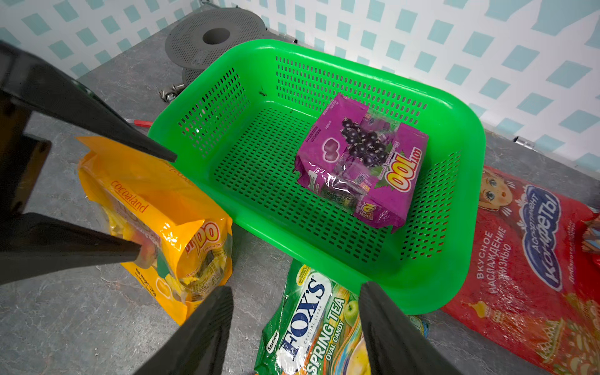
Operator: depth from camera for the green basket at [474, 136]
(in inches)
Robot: 9.8 inches.
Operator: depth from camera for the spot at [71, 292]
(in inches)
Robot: 10.8 inches.
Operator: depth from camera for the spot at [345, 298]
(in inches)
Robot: 9.4 inches.
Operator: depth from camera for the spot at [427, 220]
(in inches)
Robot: 9.9 inches.
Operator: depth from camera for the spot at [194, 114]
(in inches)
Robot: 12.1 inches.
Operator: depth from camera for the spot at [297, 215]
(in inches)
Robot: 12.2 inches.
